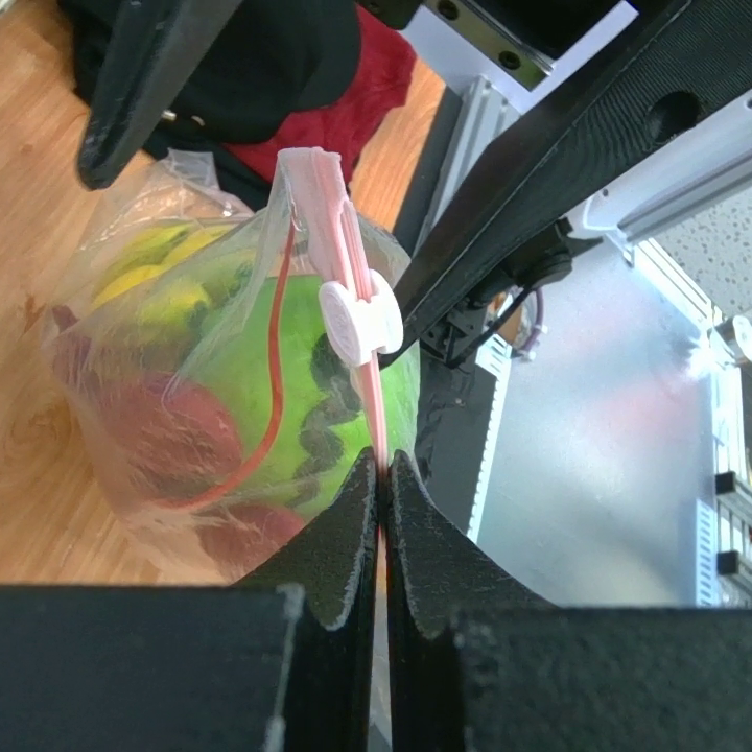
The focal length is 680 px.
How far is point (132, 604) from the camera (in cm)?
3.4
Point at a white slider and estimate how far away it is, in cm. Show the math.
Position in the image: (361, 322)
Opposite edges: (326, 329), (397, 306)
Apparent span = √((397 − 326)² + (329 − 306)²) = 75 px
True span ≈ 1.4 cm
Distance = focal length × true span ÷ apparent span = 680 × 1.4 ÷ 75 = 12.7 cm
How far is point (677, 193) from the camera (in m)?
0.868
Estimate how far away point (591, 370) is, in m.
0.767
